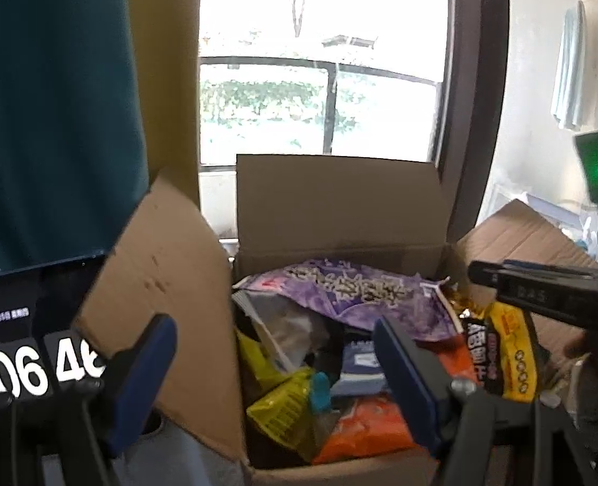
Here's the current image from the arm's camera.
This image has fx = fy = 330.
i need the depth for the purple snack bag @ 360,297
28.8 centimeters
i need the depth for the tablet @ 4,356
18.2 centimeters
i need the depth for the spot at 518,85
159.8 centimeters
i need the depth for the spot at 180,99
22.2 centimeters
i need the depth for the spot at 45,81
14.1 centimeters
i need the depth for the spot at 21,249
21.5 centimeters
